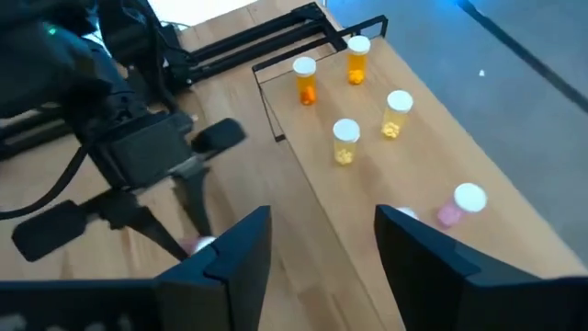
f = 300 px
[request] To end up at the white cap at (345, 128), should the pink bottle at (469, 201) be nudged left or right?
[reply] left
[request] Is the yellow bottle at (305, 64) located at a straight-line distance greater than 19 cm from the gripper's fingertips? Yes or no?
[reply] yes
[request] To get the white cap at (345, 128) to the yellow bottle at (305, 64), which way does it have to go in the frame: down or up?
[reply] up
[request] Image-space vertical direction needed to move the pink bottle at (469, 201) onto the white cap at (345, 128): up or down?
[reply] up
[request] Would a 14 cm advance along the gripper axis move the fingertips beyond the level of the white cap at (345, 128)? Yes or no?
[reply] no
